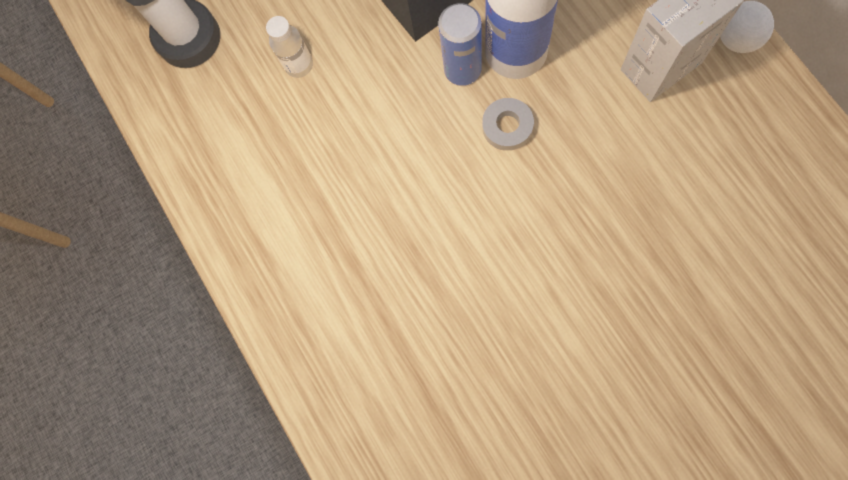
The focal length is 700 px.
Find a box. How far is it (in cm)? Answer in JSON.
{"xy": [674, 41], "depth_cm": 80.8}
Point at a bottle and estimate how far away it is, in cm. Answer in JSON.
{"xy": [289, 47], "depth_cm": 92.9}
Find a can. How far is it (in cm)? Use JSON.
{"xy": [461, 43], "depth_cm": 86.0}
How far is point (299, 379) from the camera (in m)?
0.916
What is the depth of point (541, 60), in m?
0.955
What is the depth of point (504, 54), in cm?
91.8
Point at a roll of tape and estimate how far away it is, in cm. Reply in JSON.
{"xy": [513, 111], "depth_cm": 95.0}
